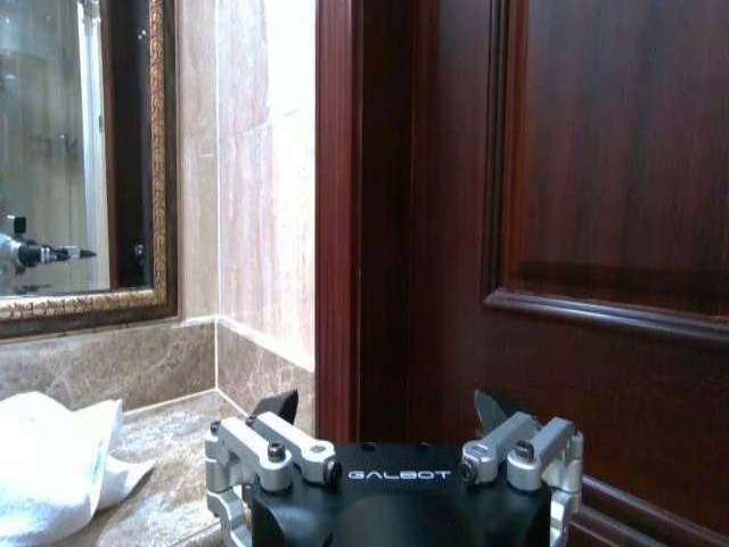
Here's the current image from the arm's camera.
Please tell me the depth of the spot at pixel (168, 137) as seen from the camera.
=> 67.8 cm
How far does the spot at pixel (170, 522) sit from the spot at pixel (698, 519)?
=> 52.0 cm
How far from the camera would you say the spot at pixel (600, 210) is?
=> 35.0 cm
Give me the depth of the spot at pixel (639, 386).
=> 32.7 cm
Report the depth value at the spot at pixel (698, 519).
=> 30.2 cm
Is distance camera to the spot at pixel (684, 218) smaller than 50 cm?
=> Yes
